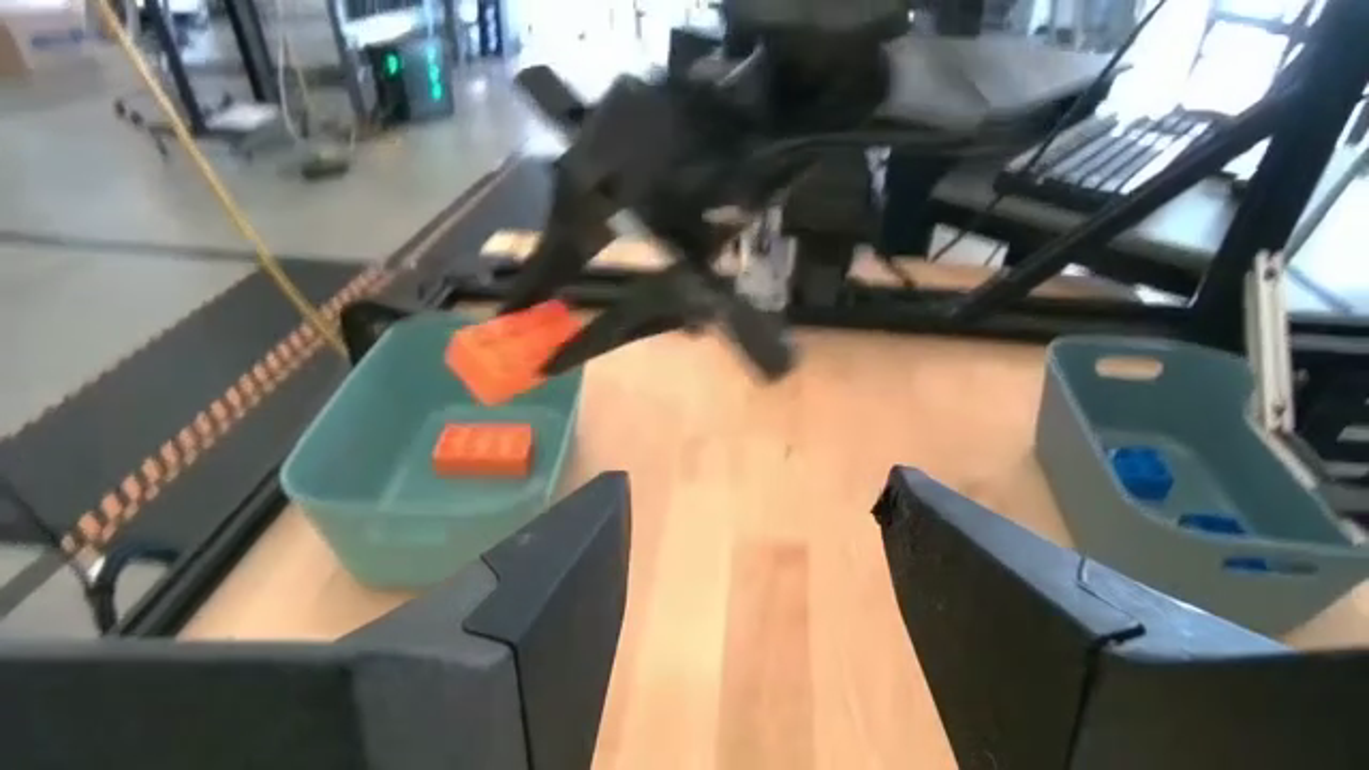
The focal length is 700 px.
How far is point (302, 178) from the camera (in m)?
3.66
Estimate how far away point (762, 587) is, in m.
0.41
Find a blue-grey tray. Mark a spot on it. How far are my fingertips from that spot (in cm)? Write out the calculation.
Where the fingertips would meet: at (754, 513), depth ≈ 11.0 cm
Blue-grey tray: at (1166, 482), depth ≈ 47.0 cm
Forward = object depth - fingertip depth = 47.0 - 11.0 = 36.0 cm
Right of the fingertips ≈ 31.7 cm
Down from the fingertips ≈ 4.3 cm
Total distance = sqrt(forward^2 + right^2 + down^2) = sqrt(36.0^2 + 31.7^2 + 4.3^2) = 48.2 cm
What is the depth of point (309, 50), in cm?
449.0
